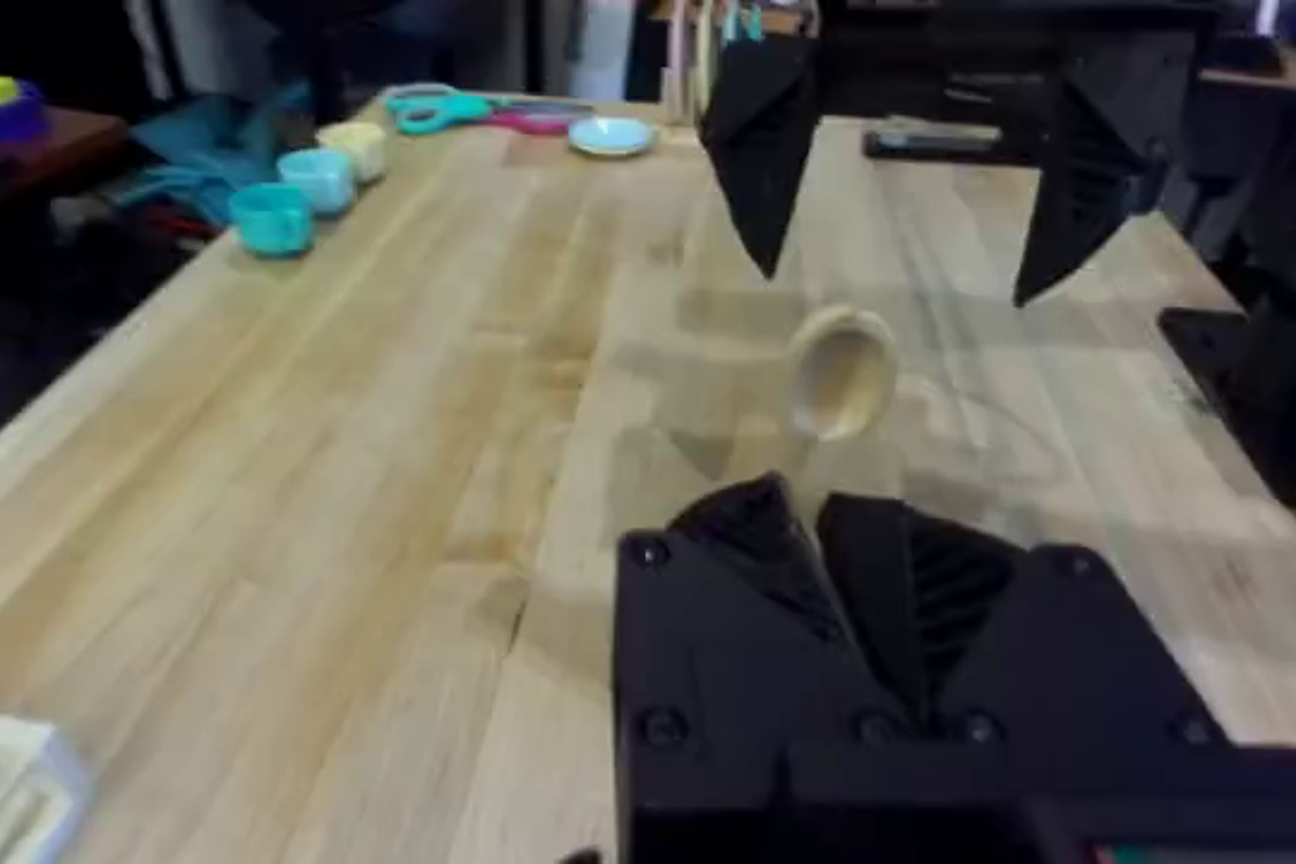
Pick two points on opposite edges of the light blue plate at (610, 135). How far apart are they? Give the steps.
Actual size ~ 8.0 cm
Opposite edges: (570, 136), (654, 136)
Size in pixels = 654 - 570 = 84 px
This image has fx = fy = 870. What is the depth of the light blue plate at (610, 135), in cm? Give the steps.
Distance = focal length * actual size / size in pixels = 870 * 8.0 / 84 = 82.9 cm
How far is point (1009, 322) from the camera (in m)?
0.603
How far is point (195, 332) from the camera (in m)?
0.577
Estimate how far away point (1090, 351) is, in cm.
57.6
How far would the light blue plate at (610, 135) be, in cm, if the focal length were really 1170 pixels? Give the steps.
Distance = focal length * actual size / size in pixels = 1170 * 8.0 / 84 = 111.4 cm
